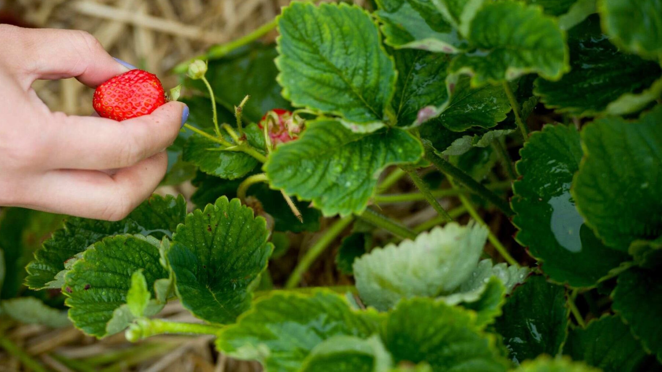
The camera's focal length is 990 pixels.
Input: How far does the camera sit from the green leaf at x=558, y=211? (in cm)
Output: approximately 38.3 centimetres
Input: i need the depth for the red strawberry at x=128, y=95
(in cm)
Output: approximately 41.0 centimetres
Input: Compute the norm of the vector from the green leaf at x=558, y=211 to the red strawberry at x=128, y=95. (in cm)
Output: approximately 17.9 centimetres
